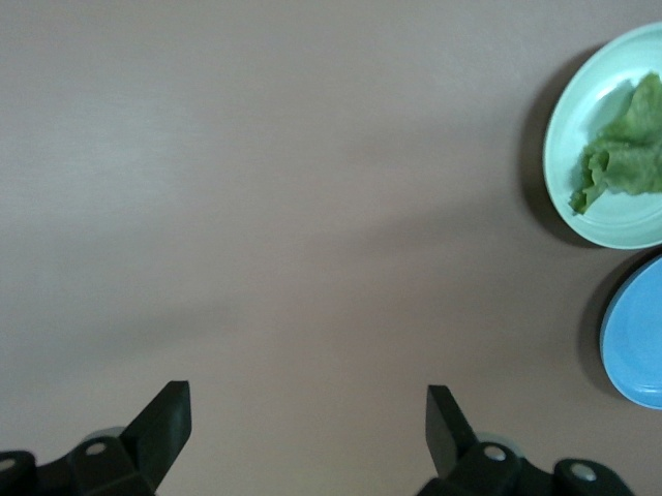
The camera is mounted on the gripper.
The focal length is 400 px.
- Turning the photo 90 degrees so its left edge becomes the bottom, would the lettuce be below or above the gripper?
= above
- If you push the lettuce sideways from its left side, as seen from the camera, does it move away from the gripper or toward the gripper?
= away from the gripper
